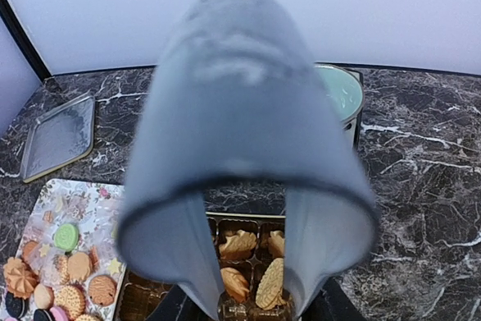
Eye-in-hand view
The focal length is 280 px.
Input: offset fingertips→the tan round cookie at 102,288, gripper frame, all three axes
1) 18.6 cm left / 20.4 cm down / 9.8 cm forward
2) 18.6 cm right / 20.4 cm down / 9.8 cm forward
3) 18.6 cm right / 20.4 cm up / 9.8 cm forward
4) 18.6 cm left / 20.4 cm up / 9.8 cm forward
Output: 1) 18.6 cm left / 20.4 cm down / 9.8 cm forward
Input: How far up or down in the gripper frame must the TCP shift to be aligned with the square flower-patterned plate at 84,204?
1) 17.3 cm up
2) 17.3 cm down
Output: 2) 17.3 cm down
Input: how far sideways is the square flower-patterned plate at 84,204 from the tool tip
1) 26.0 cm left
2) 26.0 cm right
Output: 1) 26.0 cm left
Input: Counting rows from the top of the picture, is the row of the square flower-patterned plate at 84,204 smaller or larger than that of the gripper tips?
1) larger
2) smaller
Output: 2) smaller
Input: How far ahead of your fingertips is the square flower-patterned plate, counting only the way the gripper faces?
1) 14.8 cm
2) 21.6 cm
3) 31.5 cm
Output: 2) 21.6 cm
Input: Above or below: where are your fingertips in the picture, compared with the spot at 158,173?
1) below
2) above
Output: 1) below
